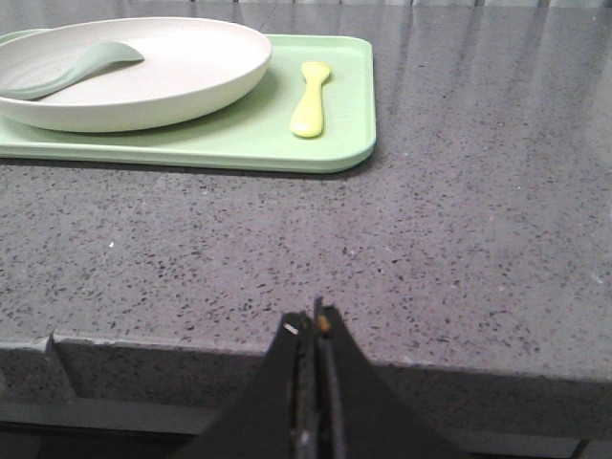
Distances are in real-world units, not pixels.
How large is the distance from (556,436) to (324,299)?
0.329ft

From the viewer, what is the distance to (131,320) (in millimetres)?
185

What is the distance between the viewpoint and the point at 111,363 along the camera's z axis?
0.181 meters

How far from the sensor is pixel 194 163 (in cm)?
27.6

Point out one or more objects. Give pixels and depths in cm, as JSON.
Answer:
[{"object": "utensil", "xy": [77, 72], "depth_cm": 39.1}, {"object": "plate", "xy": [173, 67], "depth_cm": 42.8}, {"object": "tray", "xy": [344, 106], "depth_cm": 36.0}]

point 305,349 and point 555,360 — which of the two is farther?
point 555,360

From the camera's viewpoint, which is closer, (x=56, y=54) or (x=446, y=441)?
(x=446, y=441)

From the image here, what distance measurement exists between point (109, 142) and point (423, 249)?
20.9 centimetres

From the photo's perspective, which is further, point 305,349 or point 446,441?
point 305,349

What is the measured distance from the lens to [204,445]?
0.210 feet

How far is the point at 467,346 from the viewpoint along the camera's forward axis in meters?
0.174

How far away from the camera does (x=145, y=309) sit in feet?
0.625

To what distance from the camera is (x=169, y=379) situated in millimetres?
183

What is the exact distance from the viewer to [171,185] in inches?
10.58

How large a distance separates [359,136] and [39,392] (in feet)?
0.749

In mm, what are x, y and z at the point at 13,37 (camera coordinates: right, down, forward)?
(-301, -188, 494)

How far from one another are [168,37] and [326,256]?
1.116 ft

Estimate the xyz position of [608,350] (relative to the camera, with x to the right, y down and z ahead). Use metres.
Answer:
(0.111, 0.048, 0.173)
